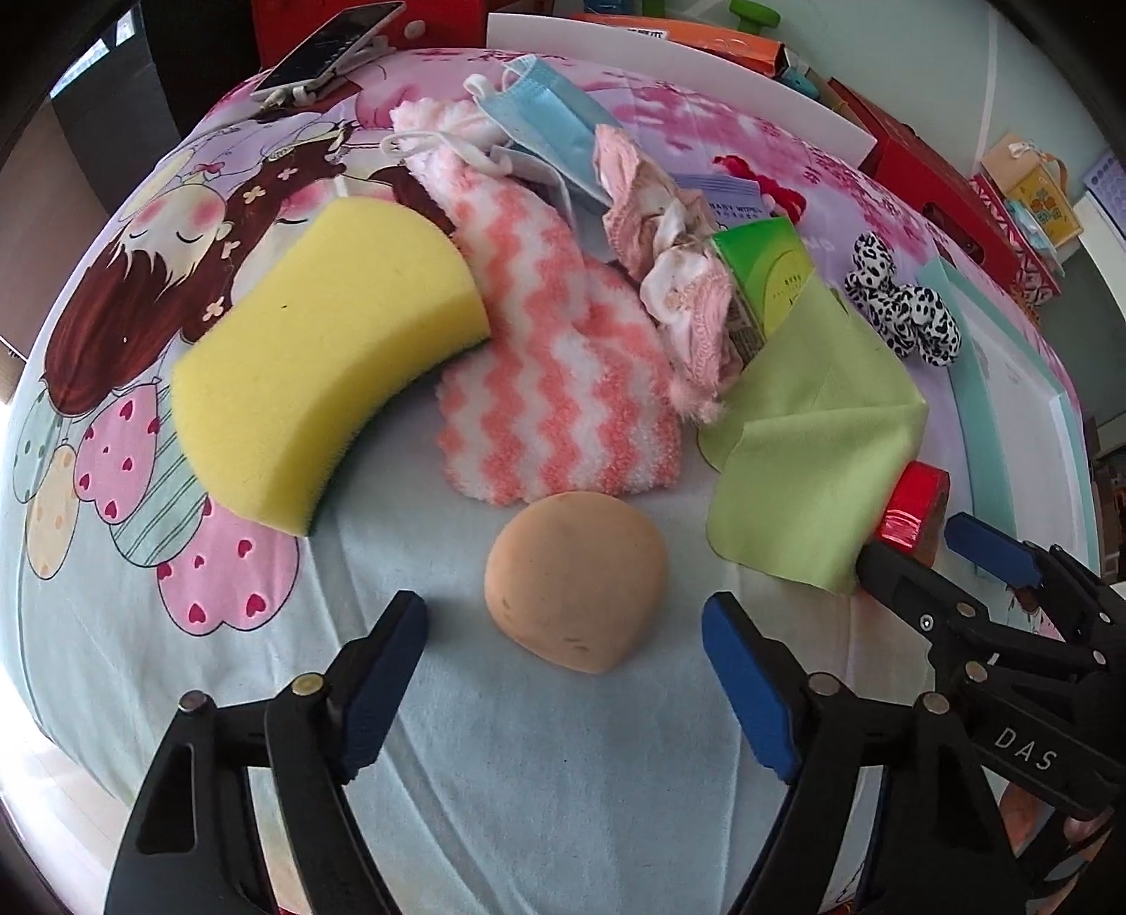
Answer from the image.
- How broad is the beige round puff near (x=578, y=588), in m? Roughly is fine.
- 0.05 m
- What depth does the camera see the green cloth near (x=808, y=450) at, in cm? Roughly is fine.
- 12 cm
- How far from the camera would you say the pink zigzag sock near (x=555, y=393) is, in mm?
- 122 mm
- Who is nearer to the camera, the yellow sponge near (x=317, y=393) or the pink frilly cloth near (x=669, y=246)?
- The yellow sponge
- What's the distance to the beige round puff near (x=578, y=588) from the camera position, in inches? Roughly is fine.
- 4 in
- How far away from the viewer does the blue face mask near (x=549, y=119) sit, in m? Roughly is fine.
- 0.12 m
